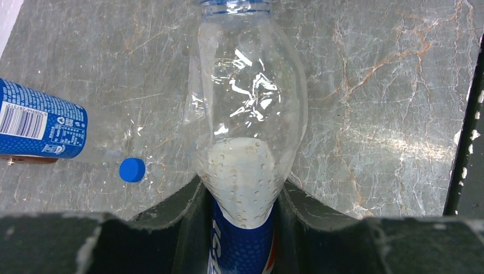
To bring the blue cap at (132, 168) toward the blue label at (43, 120), should the gripper drag it rightward in the image? Return JSON.
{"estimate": "no"}
Numbering them 1 and 2 from the right in this photo, which gets number 1, the blue label at (43, 120) or the blue cap at (132, 168)? Return JSON.
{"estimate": "the blue cap"}
If they were matching objects, which would take up fewer pixels in this wrist-camera shot, the bottle at (246, 113) or the blue cap at (132, 168)? Return JSON.
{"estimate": "the blue cap"}
